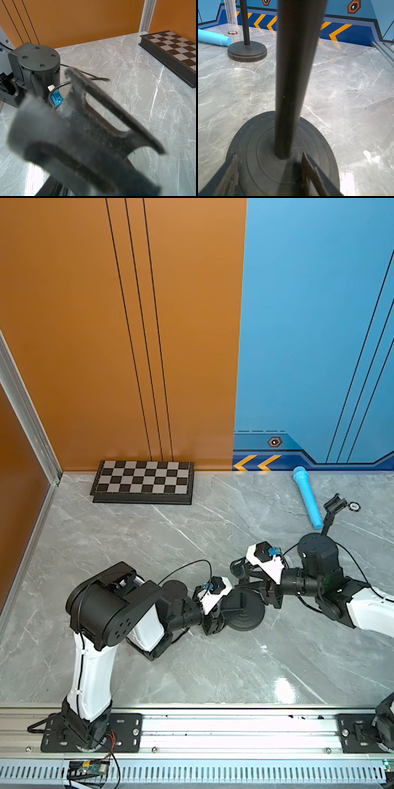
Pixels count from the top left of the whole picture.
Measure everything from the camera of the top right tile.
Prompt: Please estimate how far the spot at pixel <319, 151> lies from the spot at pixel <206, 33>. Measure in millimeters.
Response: 420 millimeters

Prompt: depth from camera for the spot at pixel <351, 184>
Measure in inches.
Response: 5.0 inches

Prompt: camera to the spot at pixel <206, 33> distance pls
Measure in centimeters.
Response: 28.7 centimeters

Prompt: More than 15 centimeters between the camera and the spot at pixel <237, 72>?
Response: yes

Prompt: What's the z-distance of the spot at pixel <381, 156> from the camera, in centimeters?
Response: 15.9 centimeters

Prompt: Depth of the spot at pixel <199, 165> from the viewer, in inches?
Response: 3.7 inches

